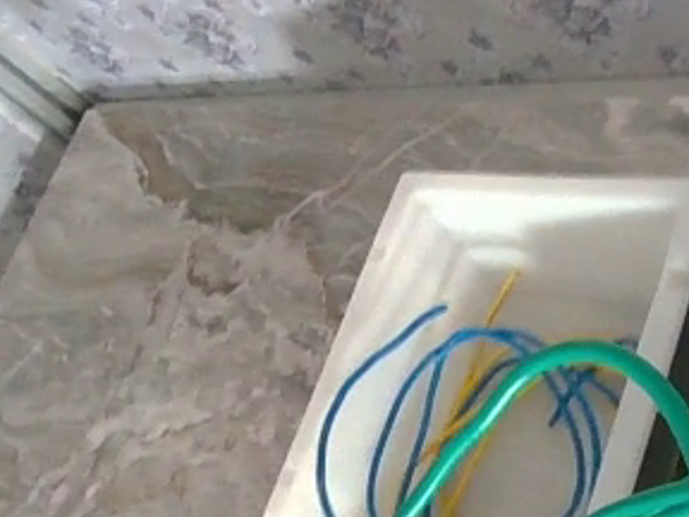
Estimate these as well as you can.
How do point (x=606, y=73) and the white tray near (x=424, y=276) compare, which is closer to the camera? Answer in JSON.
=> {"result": "white tray near (x=424, y=276)"}
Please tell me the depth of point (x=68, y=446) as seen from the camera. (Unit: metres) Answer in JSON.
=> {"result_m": 0.515}
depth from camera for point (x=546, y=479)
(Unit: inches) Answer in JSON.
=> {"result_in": 13.6}
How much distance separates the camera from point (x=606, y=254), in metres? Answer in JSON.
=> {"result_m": 0.327}
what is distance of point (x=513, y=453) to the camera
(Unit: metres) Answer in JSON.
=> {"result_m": 0.358}
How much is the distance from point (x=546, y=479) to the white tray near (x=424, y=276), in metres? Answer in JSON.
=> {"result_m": 0.090}
